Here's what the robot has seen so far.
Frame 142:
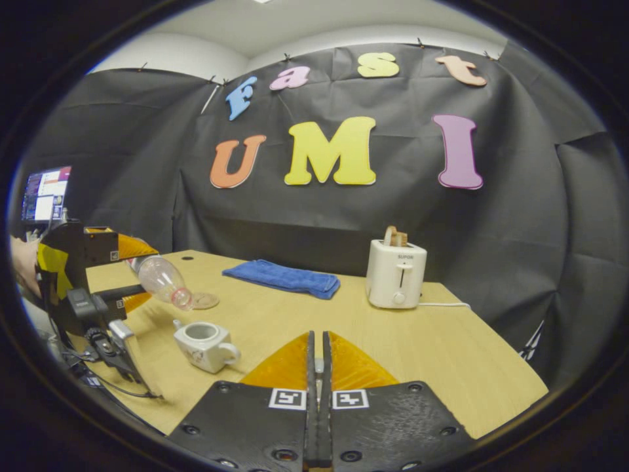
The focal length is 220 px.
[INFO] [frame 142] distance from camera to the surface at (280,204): 771 mm.
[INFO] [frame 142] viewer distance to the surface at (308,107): 726 mm.
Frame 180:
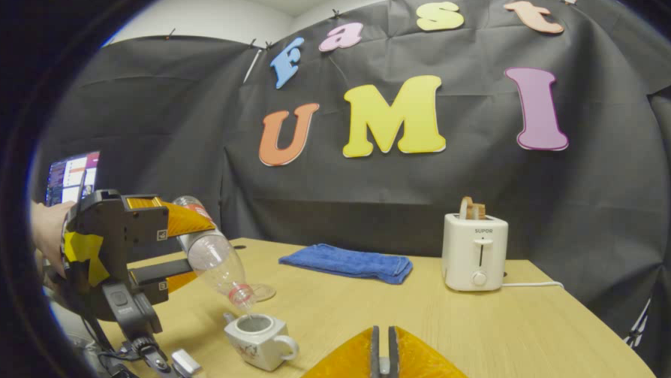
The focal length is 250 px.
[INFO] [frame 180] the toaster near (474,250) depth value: 368 mm.
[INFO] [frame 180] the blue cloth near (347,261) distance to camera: 592 mm.
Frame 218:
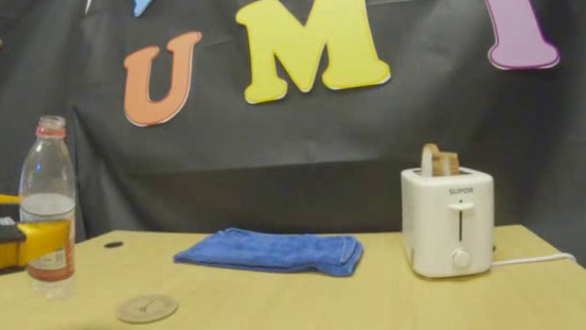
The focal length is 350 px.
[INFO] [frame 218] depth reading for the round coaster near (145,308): 397 mm.
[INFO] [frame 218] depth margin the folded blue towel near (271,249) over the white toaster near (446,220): 194 mm.
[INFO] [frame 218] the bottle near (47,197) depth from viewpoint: 240 mm.
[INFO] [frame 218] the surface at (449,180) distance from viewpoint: 416 mm.
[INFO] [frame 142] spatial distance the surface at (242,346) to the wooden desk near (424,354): 293 mm.
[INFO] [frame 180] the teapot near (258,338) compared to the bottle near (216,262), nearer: The teapot.
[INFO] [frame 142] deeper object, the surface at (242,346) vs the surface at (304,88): The surface at (304,88).
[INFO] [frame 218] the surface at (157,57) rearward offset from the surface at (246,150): 120 mm.
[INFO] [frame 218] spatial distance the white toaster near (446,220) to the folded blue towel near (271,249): 329 mm.
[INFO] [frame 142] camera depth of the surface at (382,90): 594 mm.
